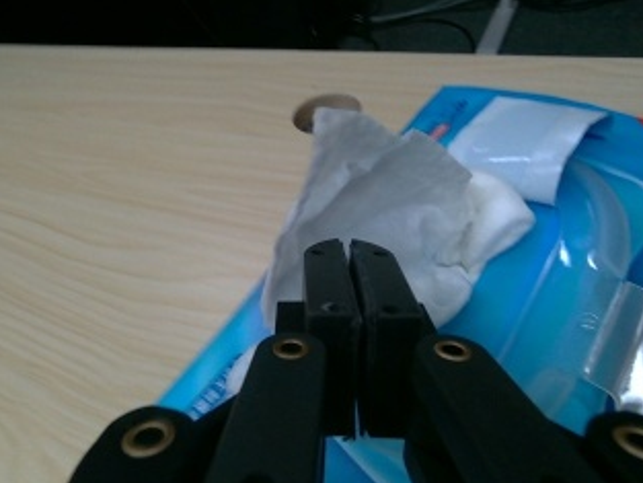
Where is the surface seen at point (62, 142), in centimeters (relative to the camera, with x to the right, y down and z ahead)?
(-21.6, -8.2, 36.0)

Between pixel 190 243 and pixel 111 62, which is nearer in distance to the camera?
pixel 190 243

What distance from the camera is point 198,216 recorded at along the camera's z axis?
27.1 centimetres

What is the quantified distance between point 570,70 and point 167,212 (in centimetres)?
27.6

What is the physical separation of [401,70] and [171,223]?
20.0 centimetres

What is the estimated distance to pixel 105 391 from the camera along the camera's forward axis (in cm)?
20.5

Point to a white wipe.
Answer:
(379, 208)

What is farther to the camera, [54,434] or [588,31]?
[588,31]

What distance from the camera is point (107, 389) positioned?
0.205 metres

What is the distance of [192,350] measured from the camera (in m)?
0.211

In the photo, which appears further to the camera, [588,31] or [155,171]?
[588,31]

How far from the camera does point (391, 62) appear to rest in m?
0.344

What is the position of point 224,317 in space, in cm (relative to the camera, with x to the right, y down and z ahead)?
(-4.8, 3.8, 22.0)

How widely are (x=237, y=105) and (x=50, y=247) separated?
169 mm

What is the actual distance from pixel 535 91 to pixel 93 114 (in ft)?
1.147

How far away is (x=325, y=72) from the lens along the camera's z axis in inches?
13.89

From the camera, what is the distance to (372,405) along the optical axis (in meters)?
0.077

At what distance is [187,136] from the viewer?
1.085ft
